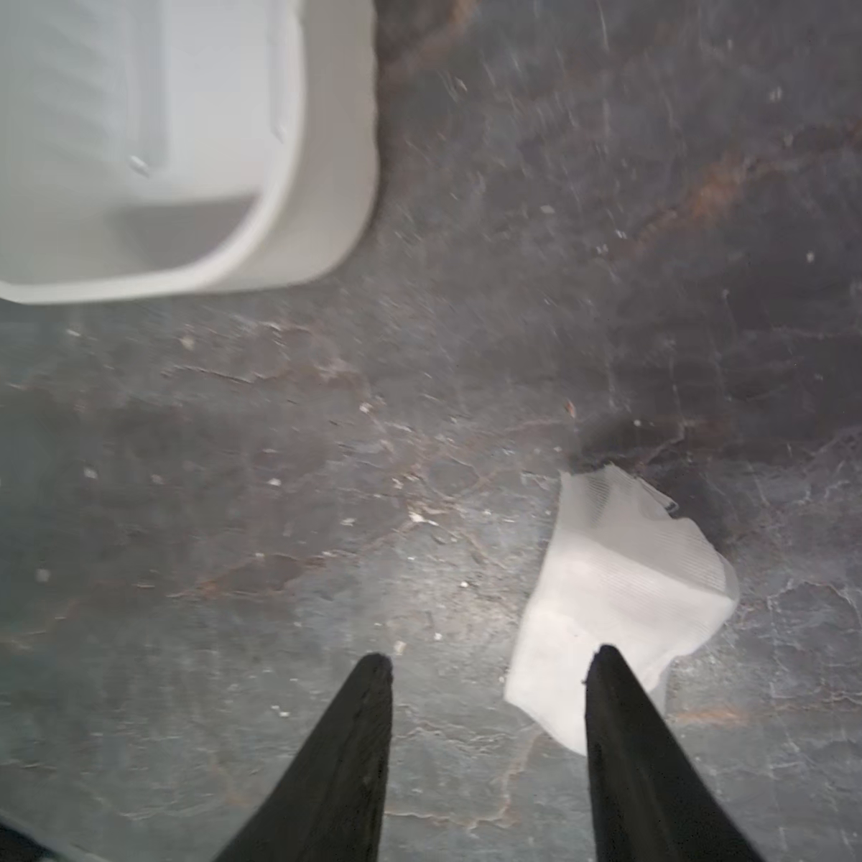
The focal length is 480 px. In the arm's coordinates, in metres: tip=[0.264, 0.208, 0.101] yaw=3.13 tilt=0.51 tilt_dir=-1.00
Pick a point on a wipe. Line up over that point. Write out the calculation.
Wipe: at (618, 596)
Spot straight below the gripper: (538, 585)
Offset right in the image ≈ 0.024 m
Offset up in the image ≈ 0.000 m
Image right, in the arm's axes = (cos(yaw), sin(yaw)) = (cos(3.13), sin(3.13)) = (-1.000, 0.012)
Image up, in the arm's axes = (-sin(yaw), cos(yaw)) = (-0.012, -1.000)
Move = offset right · image right + offset up · image up = 0.024 · (-1.000, 0.012) + 0.000 · (-0.012, -1.000) = (-0.024, 0.000) m
Goal = tip + move = (0.264, 0.208) + (-0.024, 0.000) = (0.240, 0.208) m
Distance to move = √((-0.024)² + 0.000²) = 0.024 m
Lined up to begin with (within 0.02 m)? 0.024 ≥ 0.02, so no
